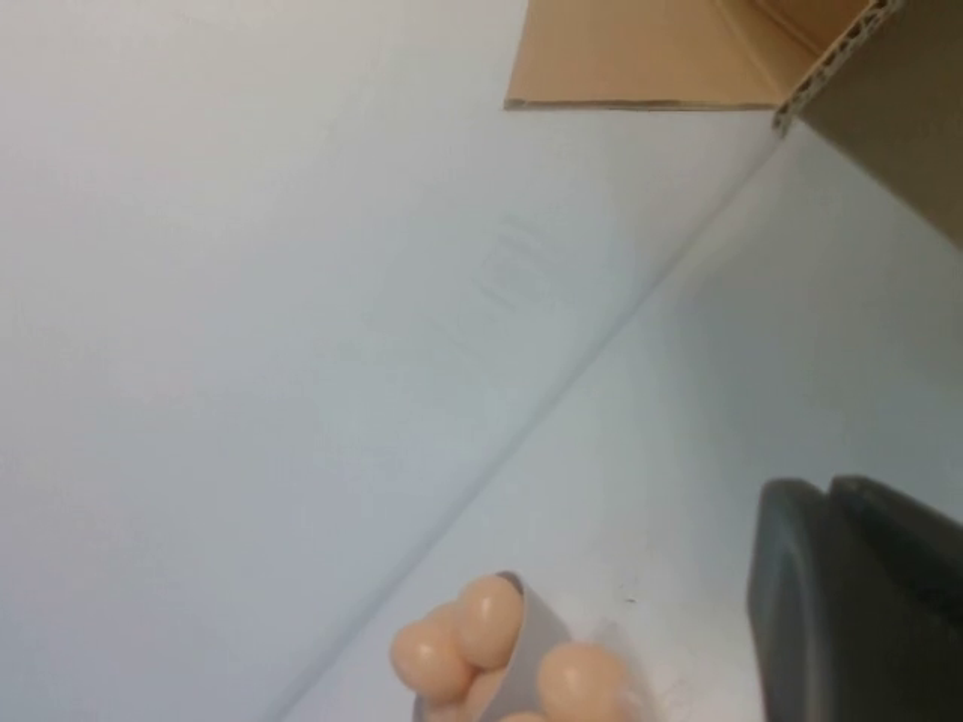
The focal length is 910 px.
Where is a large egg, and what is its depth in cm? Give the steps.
Pixel: (429, 665)
Edges: (400, 680), (457, 649)
Apparent size = √((457 - 400)² + (680 - 649)²) = 65 px
True size ≈ 4.1 cm
Distance from the camera = focal length · true size / apparent size = 910 · 4.1 / 65 = 57.4 cm
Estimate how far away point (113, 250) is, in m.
0.715
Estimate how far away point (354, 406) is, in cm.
79.9
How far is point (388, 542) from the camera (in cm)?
87.1
